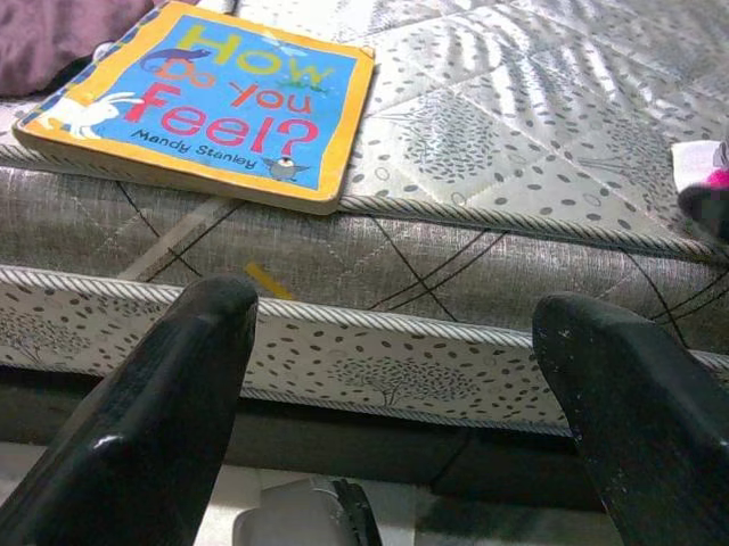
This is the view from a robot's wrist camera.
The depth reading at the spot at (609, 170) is 29.3 cm.
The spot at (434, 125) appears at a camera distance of 30.7 cm.
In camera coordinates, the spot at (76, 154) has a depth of 23.4 cm.
